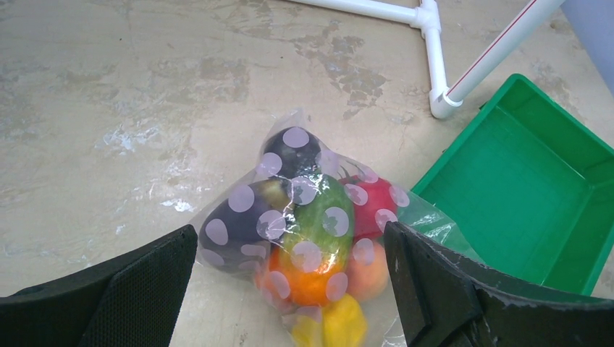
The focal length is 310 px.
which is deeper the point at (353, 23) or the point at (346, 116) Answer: Looks like the point at (353, 23).
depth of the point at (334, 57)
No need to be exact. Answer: Maybe 20 inches.
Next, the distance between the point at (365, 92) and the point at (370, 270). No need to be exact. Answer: Approximately 12 inches.
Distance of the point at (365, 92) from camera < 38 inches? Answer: Yes
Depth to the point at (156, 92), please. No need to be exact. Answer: 17 inches from the camera.
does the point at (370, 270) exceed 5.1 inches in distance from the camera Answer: Yes
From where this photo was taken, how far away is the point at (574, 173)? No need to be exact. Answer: Depth: 20 inches.
